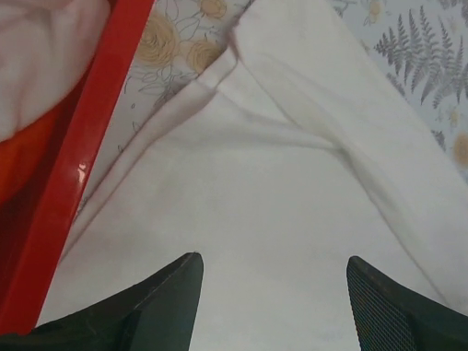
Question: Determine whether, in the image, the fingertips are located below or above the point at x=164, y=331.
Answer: above

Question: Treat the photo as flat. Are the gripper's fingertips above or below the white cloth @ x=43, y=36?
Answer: below

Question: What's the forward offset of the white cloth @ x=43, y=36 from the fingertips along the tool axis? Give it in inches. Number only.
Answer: 3.9

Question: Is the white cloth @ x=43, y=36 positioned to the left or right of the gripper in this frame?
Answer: left

